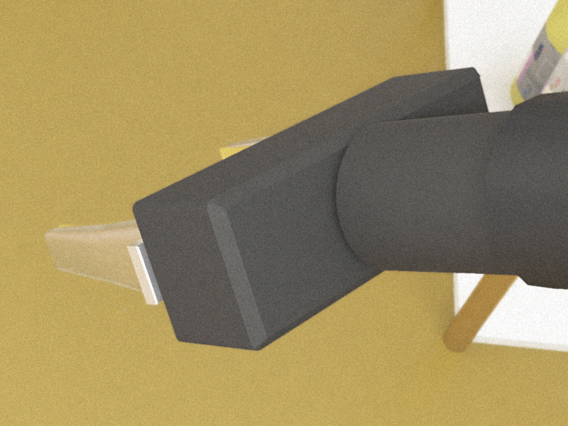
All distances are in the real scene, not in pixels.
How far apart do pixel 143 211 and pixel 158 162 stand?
0.489 metres

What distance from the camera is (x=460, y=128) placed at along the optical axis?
332mm

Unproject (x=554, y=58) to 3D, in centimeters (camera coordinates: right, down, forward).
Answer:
(18.9, -10.8, 83.9)

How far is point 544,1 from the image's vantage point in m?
0.961

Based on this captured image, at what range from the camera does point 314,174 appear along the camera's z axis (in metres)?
0.356

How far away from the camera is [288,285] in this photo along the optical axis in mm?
349

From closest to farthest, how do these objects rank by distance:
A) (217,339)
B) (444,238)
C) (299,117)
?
(444,238) < (217,339) < (299,117)

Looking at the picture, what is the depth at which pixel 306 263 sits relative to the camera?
1.159ft

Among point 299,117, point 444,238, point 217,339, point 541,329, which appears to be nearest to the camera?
point 444,238

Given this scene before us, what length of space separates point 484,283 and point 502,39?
0.276 m

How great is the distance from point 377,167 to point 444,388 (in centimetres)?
47.0

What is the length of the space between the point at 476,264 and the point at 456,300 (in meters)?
0.496

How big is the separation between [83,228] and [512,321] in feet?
1.512

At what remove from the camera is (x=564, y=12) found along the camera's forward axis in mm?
822

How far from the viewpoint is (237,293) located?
34.0cm

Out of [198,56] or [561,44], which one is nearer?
[561,44]

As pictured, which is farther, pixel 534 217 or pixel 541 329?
pixel 541 329

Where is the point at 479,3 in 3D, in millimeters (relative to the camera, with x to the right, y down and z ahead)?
(155, -166, 949)

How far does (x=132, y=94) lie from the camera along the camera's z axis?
0.867m

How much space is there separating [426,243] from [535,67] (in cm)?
55.5

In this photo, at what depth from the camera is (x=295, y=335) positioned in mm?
794

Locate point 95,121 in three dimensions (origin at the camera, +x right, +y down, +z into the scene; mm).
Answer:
(-134, -65, 851)
